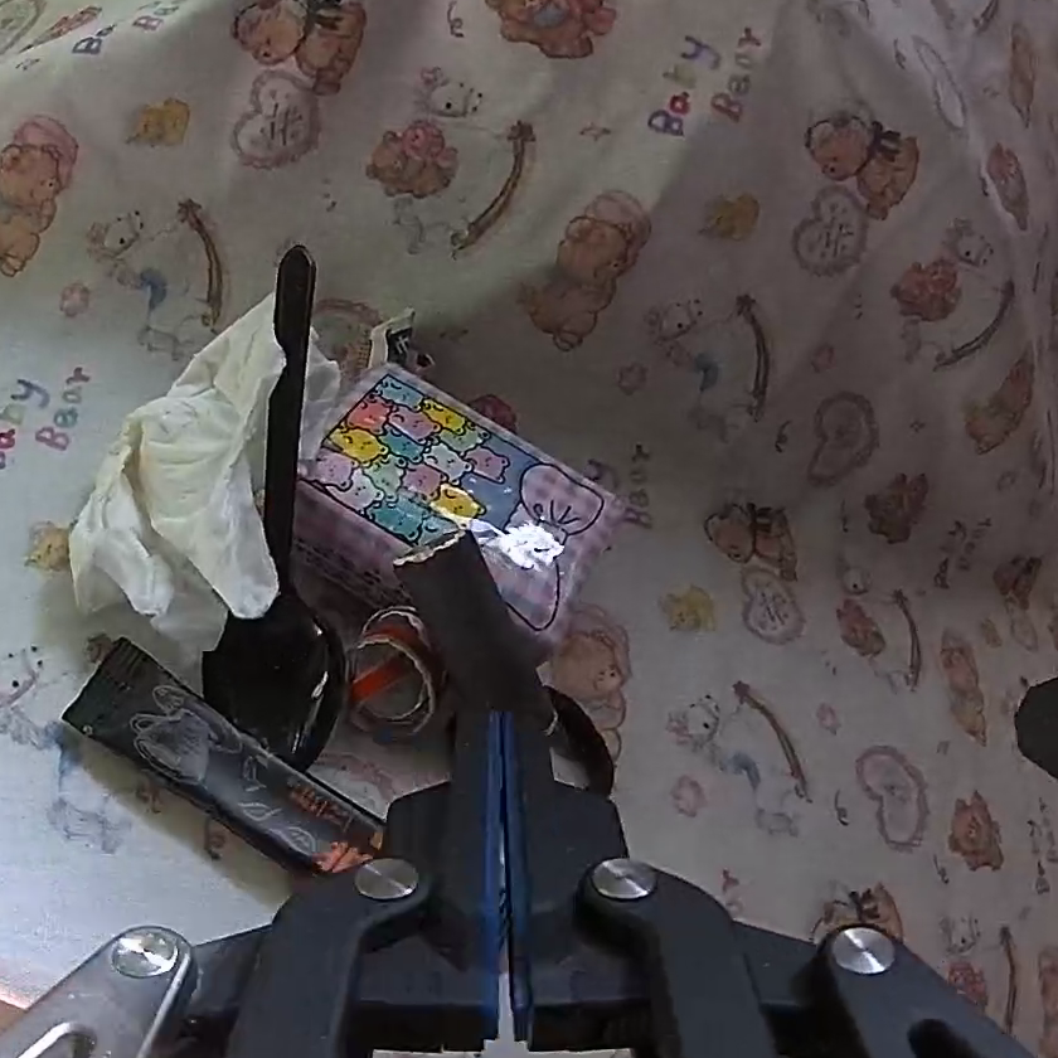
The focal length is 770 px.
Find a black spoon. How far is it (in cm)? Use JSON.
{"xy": [273, 675], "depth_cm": 15.3}
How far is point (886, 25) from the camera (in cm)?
17.2
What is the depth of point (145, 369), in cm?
19.7
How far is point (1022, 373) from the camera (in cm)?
22.8
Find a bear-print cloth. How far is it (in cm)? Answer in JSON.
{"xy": [721, 51], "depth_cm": 17.7}
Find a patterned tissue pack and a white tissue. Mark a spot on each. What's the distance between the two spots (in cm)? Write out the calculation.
Patterned tissue pack: pixel (406, 465), depth ≈ 17.6 cm
White tissue: pixel (168, 533), depth ≈ 15.2 cm
Offset in the image plane ≈ 5.0 cm
Depth offset = 17.6 − 15.2 = 2.4 cm
Distance = √(offset in the image plane² + depth offset²) = √(5.0² + 2.4²) = 5.5 cm
